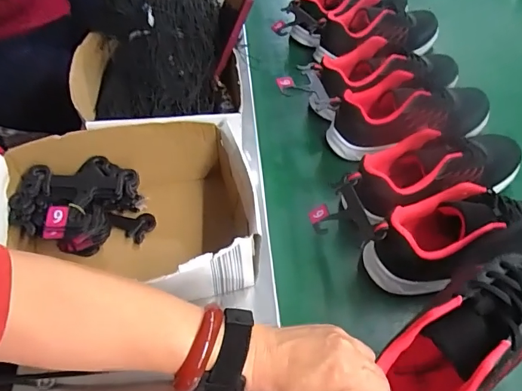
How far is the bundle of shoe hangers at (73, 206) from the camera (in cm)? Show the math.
Edges: (8, 218), (155, 218)
True size ≈ 16.0 cm
Size in pixels = 155 − 8 = 147 px
Focal length ≈ 430 px
Distance = focal length × true size ÷ size in pixels = 430 × 16.0 ÷ 147 = 46.8 cm
